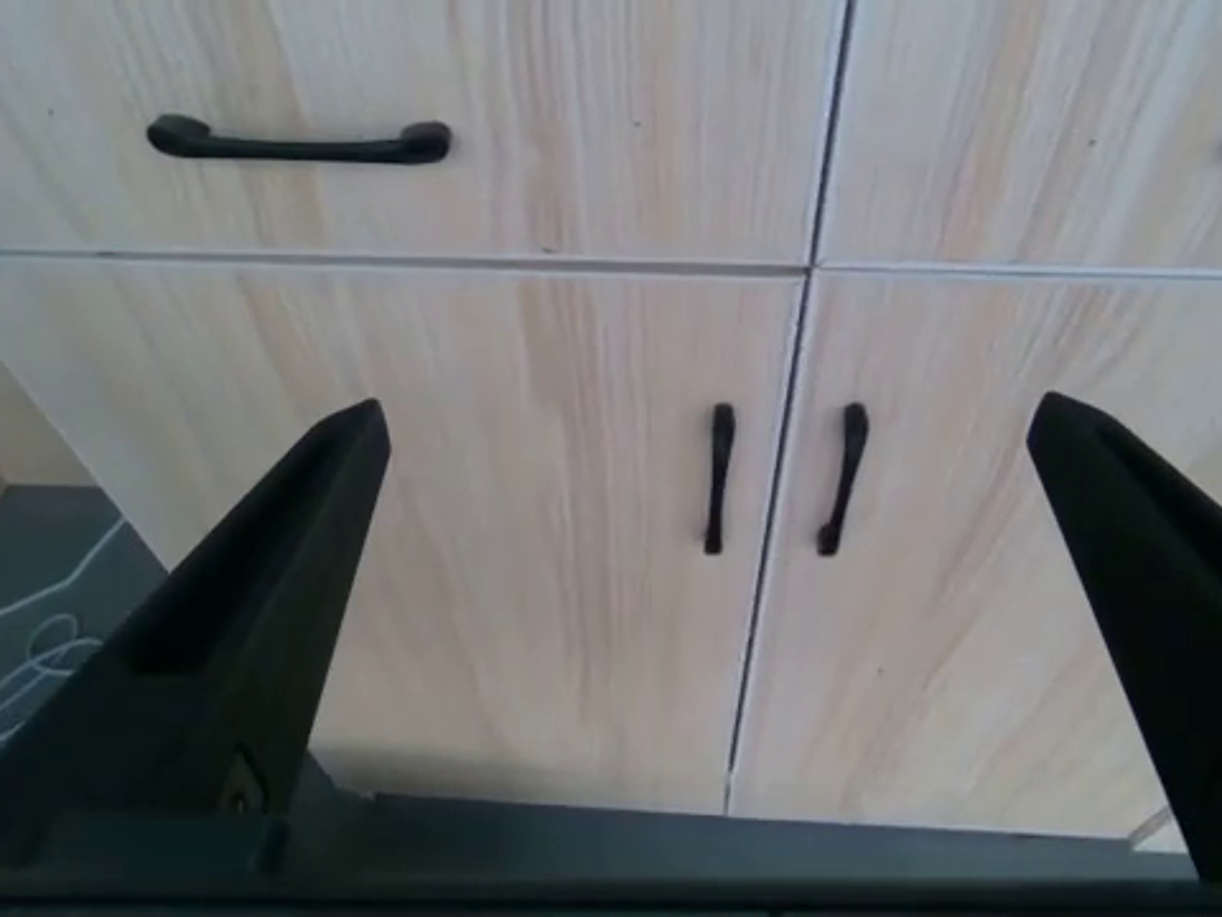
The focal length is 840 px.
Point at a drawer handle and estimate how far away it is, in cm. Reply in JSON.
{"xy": [301, 151], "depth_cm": 35.2}
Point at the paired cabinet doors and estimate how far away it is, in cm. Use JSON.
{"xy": [604, 587], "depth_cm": 60.9}
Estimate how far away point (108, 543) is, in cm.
128.9
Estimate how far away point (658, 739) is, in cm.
81.1
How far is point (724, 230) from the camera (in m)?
0.39
